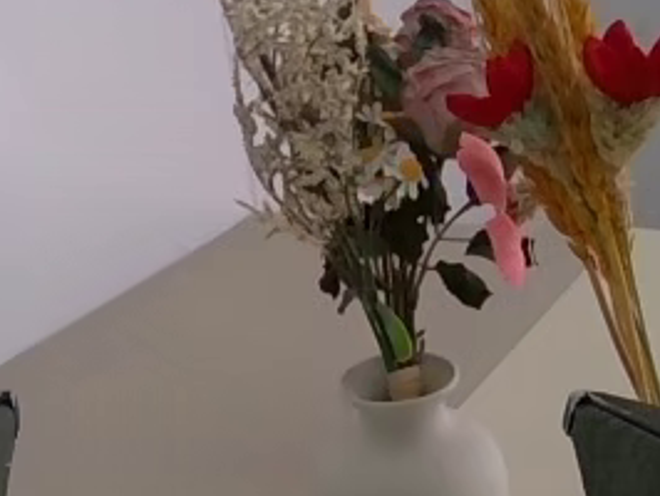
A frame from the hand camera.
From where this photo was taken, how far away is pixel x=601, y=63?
Roughly 24.6 cm from the viewpoint.
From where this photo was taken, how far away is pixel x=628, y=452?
That's 9.6 cm.
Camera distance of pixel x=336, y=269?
I'd estimate 39.2 cm.
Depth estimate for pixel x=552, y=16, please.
25.6 cm or so.
